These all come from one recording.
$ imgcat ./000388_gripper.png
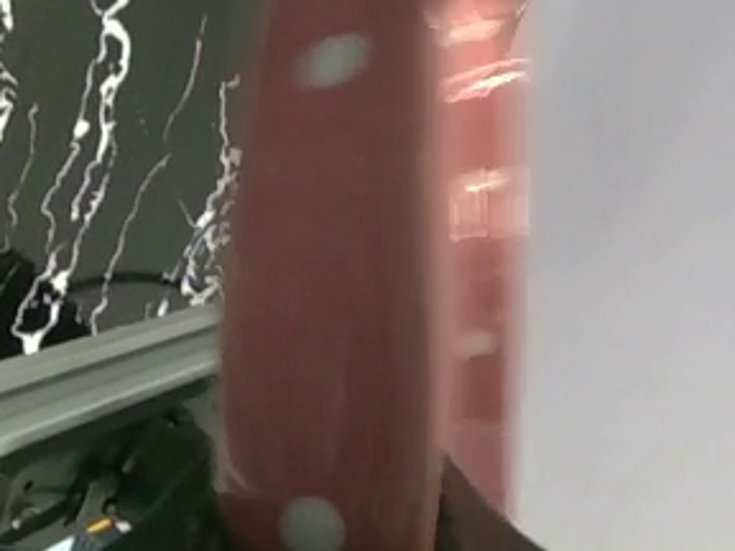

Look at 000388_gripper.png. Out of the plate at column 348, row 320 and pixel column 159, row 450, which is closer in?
The plate at column 348, row 320 is the nearer one.
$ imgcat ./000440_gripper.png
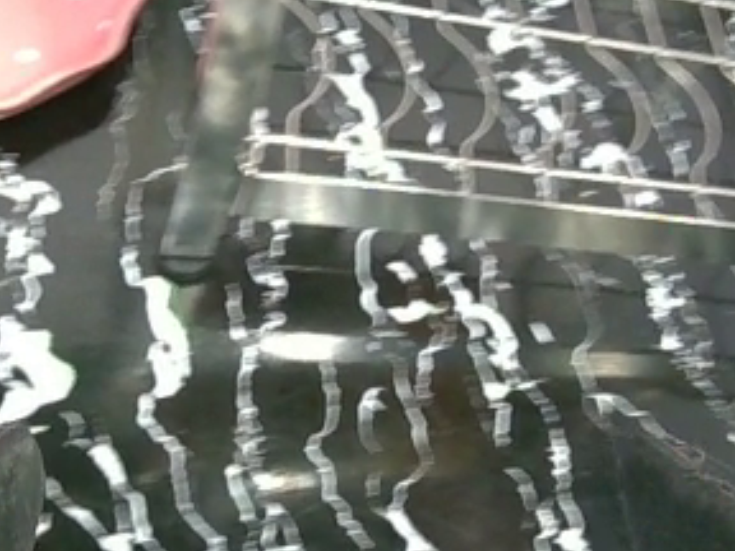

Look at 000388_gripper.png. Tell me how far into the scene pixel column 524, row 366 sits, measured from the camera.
It's about 747 mm away.
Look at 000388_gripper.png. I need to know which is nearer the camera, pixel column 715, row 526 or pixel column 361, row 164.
Pixel column 361, row 164 is nearer the lens.
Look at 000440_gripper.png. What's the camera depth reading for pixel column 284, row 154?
Somewhere near 458 mm.
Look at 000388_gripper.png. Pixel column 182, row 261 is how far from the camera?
The depth is 473 mm.
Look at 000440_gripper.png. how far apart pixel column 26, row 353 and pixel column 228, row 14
I'd say 161 mm.
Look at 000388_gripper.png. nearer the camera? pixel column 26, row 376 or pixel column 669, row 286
Pixel column 26, row 376 is nearer.
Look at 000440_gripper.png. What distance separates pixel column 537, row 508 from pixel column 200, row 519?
Roughly 140 mm.
